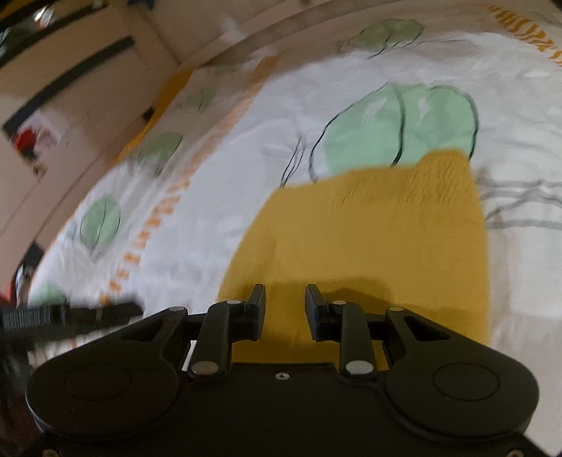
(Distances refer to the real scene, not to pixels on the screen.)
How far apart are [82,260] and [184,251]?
35.1 cm

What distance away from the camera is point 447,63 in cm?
34.0

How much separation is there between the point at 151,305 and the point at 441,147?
0.397 m

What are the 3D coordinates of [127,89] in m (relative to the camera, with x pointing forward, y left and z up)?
(0.858, 0.671, 0.617)

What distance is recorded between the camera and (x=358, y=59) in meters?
0.519

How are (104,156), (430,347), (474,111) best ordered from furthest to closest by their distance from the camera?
(104,156), (474,111), (430,347)

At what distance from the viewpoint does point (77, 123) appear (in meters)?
0.699

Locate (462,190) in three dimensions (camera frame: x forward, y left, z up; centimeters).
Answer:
(15.8, -13.0, 3.1)

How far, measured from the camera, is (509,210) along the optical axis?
153 millimetres

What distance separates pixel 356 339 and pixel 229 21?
1.231 metres

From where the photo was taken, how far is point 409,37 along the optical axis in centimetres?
48.9

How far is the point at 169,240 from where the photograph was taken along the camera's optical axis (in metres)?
0.392

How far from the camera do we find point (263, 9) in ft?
2.514

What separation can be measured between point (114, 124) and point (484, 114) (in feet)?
3.706

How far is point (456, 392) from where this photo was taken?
41 millimetres

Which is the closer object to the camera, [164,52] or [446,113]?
[446,113]

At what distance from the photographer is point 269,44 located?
879 millimetres

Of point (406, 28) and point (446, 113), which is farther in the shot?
point (406, 28)

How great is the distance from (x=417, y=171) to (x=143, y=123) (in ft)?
3.586

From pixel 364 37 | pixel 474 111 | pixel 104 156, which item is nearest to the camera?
pixel 474 111

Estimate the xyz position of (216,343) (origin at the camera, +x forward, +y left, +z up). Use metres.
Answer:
(0.069, 0.019, -0.031)

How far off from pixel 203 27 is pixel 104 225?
3.167ft

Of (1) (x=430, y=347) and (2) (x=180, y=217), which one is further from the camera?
(2) (x=180, y=217)
